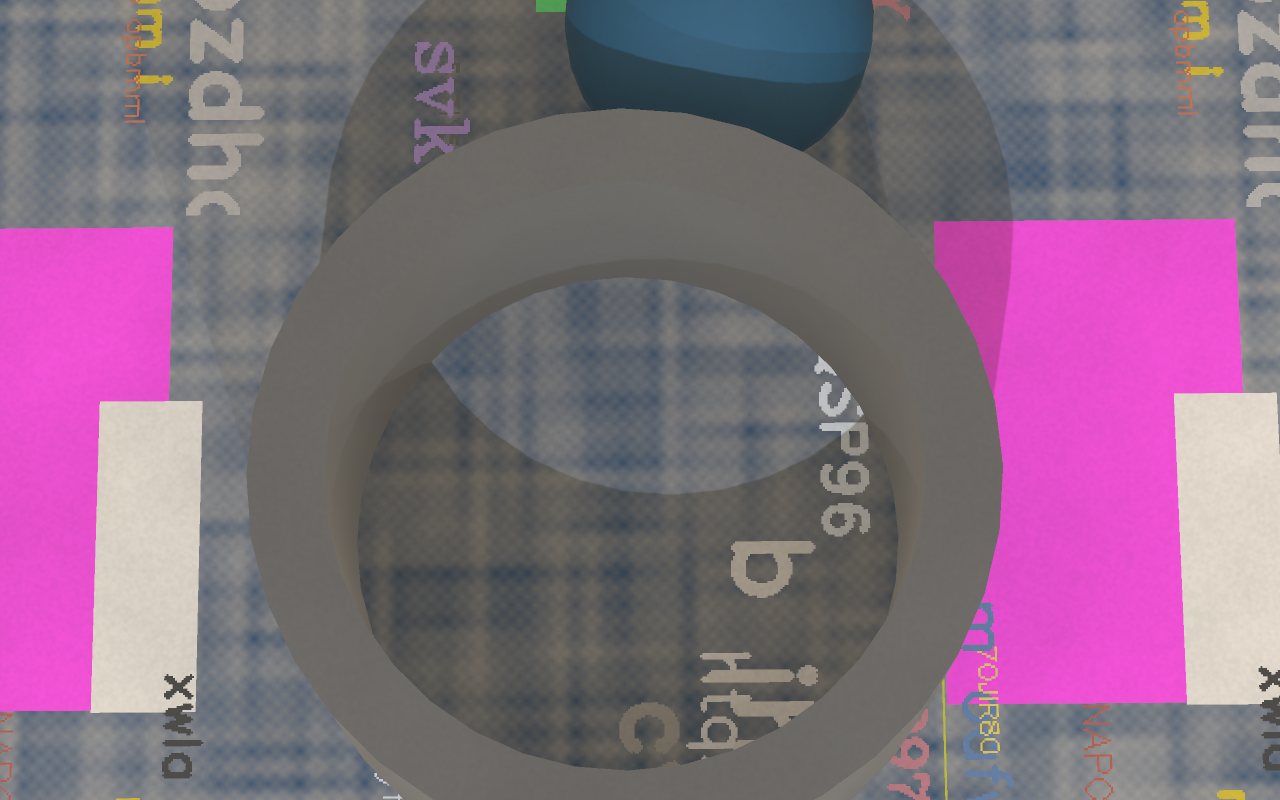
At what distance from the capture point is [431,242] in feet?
1.420

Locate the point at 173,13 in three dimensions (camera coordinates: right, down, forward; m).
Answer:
(-0.068, -0.056, 0.490)

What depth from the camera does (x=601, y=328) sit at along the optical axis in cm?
48.0

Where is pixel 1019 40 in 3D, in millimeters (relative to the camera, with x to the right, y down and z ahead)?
(55, -52, 489)

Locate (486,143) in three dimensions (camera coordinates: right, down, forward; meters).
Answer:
(-0.020, -0.033, 0.436)

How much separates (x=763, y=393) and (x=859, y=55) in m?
0.051

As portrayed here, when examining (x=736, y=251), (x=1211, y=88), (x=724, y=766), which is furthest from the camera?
(x=1211, y=88)

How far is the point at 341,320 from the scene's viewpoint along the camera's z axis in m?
0.430

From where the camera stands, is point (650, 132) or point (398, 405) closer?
point (650, 132)

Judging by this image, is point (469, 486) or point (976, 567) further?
point (469, 486)

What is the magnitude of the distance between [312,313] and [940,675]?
0.302 feet

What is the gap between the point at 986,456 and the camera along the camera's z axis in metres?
0.426

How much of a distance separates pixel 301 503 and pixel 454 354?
0.059m

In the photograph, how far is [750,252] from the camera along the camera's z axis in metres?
0.453

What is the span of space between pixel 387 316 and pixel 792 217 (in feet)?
0.178

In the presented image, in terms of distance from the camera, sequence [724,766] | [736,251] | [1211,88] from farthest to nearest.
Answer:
[1211,88] > [736,251] > [724,766]

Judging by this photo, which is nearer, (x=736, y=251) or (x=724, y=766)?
(x=724, y=766)

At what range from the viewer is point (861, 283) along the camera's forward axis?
43.1 centimetres

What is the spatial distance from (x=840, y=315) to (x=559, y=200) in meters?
0.041

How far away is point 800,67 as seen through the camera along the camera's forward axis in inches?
17.72

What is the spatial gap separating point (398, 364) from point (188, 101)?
0.185 feet

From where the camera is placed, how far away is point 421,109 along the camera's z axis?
0.487 m

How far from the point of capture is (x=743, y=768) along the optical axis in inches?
16.44
